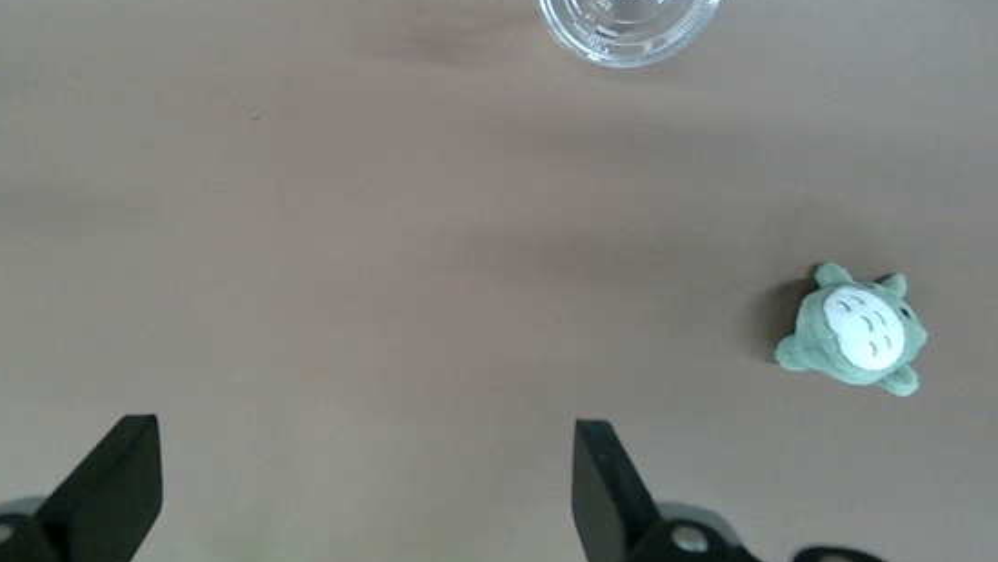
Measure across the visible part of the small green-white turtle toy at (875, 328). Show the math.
Physical size ≈ 10.4 cm
Opposite edges: (798, 311), (925, 340)
Apparent size = √((925 − 798)² + (340 − 311)²) = 130 px
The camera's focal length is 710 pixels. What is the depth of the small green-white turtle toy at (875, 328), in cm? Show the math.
Distance from the camera = focal length × physical size ÷ apparent size = 710 × 10.4 ÷ 130 = 56.8 cm
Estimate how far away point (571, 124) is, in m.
0.524
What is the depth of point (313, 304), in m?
0.560
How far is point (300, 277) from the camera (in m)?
0.552
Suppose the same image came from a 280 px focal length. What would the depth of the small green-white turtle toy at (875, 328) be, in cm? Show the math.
Distance from the camera = focal length × physical size ÷ apparent size = 280 × 10.4 ÷ 130 = 22.4 cm
